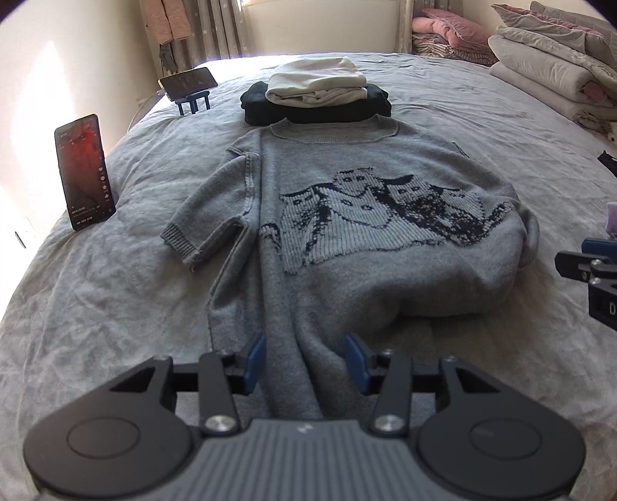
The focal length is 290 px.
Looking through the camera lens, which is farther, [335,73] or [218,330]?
[335,73]

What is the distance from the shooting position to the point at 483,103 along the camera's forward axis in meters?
0.582

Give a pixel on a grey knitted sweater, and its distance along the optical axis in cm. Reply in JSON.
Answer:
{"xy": [347, 270], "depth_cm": 20.5}

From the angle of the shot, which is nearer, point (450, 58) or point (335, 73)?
point (335, 73)

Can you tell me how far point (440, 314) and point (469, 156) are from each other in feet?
1.039

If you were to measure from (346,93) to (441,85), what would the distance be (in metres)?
0.519

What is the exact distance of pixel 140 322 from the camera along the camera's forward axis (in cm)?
22.2

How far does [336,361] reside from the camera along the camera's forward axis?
177 mm

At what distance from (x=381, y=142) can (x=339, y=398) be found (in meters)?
0.362

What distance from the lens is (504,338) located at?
0.180 m

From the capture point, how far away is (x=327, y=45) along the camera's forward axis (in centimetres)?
186.5

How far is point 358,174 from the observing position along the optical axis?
333 mm

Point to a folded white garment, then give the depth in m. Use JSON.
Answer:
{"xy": [316, 83], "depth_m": 0.423}

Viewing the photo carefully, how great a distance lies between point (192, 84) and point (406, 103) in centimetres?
53.3

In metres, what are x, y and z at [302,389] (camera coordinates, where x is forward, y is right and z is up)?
(0.165, -0.001, -0.072)

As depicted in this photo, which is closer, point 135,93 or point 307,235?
point 307,235

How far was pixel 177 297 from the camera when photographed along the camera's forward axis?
0.786 ft

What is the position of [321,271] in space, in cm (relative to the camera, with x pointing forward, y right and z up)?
(21.5, 1.3, 0.0)

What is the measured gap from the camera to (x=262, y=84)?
517 mm

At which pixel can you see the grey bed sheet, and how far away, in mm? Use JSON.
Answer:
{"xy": [96, 289], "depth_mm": 245}
